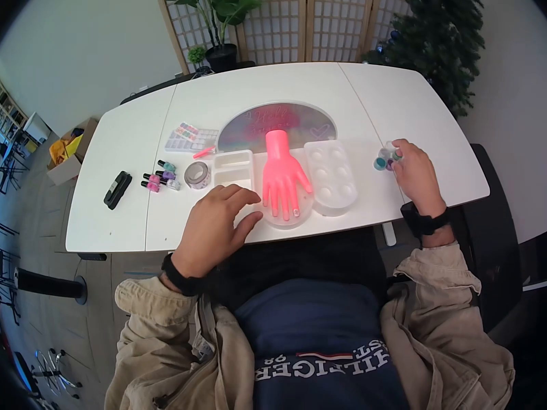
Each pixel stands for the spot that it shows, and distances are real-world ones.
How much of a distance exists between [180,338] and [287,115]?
0.441 m

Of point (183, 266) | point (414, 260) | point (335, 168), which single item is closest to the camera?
point (183, 266)

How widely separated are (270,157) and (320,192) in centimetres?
11.7

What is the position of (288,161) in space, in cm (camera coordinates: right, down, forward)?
(2.8, -8.3, 38.9)

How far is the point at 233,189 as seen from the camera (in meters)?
0.307

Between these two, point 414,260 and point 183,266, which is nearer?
point 183,266

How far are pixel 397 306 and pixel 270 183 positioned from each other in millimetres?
405

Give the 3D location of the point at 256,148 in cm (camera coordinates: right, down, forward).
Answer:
(-3.7, -12.0, 43.3)

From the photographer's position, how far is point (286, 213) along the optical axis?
1.187ft

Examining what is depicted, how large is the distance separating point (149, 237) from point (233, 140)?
11.71 inches

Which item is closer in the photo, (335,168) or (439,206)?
(439,206)

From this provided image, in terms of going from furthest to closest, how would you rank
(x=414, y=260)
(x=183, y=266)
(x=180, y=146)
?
(x=180, y=146), (x=414, y=260), (x=183, y=266)

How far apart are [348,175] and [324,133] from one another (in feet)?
0.326

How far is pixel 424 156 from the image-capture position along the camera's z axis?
313mm

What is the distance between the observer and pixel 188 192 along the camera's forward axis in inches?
18.02

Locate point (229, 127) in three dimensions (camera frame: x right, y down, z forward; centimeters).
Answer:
(-8.2, -14.4, 36.7)

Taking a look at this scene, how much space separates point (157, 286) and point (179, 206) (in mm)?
232

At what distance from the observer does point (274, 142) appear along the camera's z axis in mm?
399

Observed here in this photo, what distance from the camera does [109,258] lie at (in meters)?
1.175

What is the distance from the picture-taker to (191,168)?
454 millimetres

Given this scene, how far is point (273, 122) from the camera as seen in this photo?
14.57 inches

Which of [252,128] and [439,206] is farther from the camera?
[252,128]

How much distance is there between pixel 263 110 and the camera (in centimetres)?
33.7
